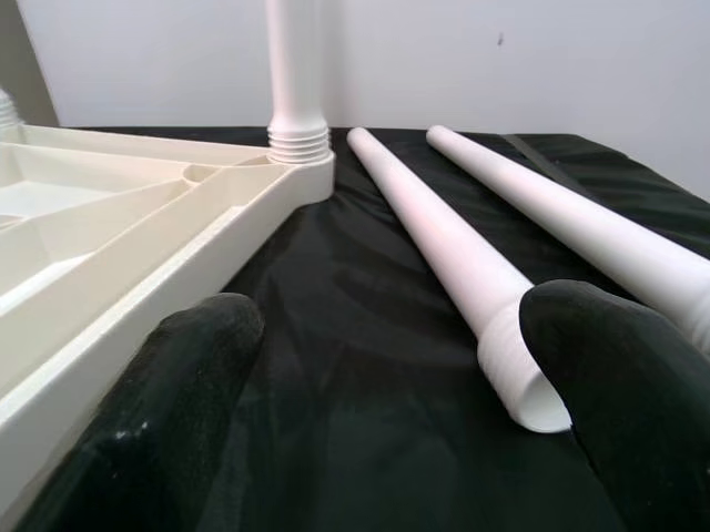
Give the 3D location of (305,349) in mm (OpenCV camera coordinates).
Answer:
(-25, 45, 222)

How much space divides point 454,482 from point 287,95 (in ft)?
1.030

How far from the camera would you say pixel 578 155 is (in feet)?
1.797

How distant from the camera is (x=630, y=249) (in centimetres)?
24.4

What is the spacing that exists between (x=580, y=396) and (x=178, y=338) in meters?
0.070

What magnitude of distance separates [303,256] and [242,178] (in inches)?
3.53

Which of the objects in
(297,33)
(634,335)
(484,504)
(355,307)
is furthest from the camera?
(297,33)

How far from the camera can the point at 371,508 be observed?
15.0 cm

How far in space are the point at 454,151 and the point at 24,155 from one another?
424 mm

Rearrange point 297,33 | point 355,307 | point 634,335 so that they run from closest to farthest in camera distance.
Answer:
point 634,335, point 355,307, point 297,33

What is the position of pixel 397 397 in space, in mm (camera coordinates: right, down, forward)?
(18, 60, 195)

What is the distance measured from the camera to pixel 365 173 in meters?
0.497

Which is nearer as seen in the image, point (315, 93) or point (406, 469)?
point (406, 469)

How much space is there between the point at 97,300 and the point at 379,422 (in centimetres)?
13.9

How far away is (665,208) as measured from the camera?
1.338 feet

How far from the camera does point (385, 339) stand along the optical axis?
9.01 inches

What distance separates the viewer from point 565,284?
93mm

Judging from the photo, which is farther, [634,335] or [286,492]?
[286,492]

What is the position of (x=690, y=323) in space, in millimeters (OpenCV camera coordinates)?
(150, 29, 202)

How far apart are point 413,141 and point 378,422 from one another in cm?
42.4

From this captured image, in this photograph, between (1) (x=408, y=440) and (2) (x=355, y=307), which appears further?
(2) (x=355, y=307)

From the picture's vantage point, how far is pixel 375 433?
0.584 feet

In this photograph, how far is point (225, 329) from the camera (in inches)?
3.14
